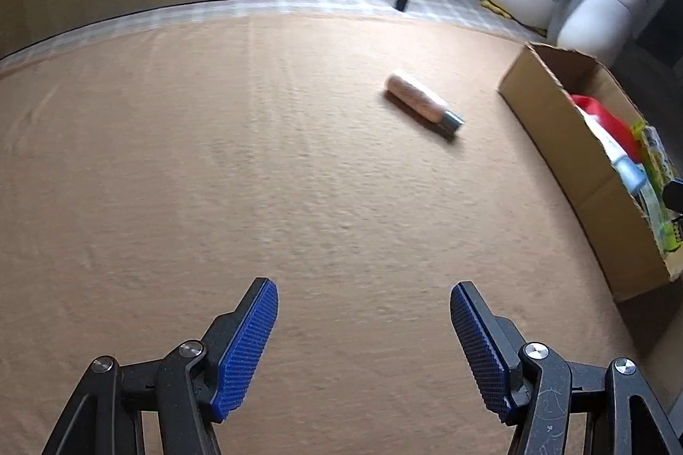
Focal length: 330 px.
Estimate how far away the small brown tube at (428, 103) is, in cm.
26.9
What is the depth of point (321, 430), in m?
0.129
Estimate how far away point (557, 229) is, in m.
0.234
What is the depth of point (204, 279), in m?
0.155
